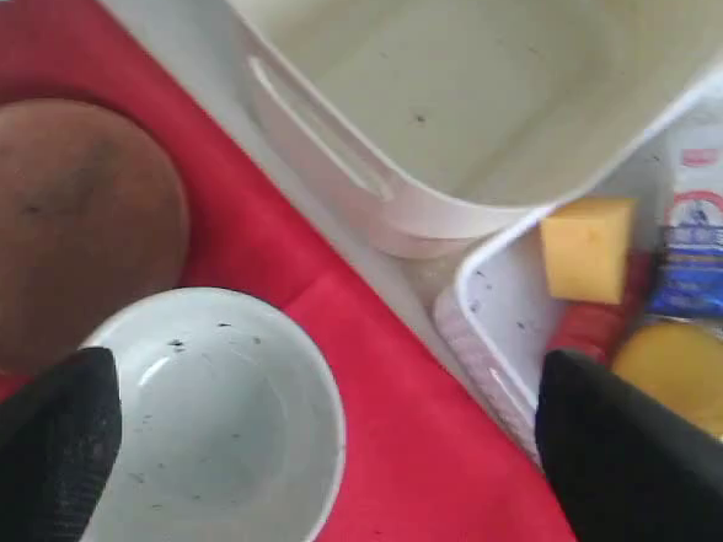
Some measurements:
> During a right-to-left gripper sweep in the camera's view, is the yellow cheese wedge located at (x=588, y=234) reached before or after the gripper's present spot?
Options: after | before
before
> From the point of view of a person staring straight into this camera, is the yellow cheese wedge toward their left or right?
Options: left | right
left
